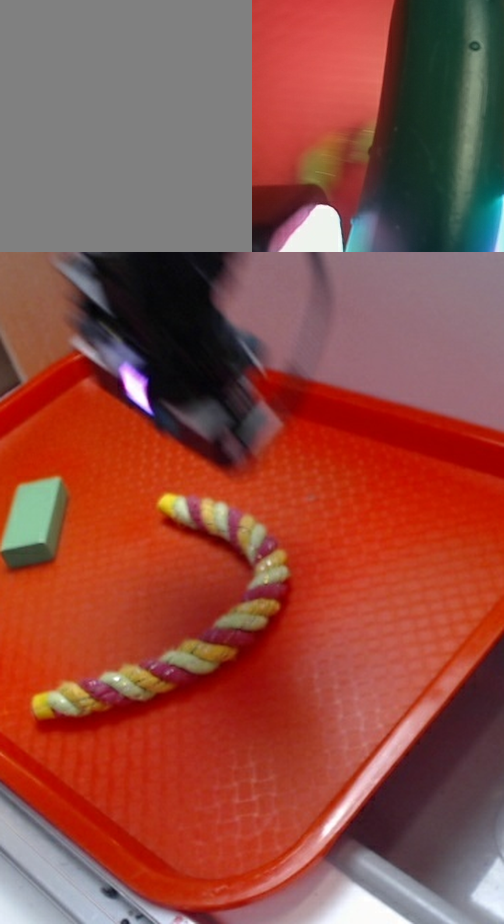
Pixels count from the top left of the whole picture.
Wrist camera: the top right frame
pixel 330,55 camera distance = 16.8 cm
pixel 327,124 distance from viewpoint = 16.7 cm
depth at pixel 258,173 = 16.3 cm
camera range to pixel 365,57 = 17.0 cm
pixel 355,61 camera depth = 16.9 cm
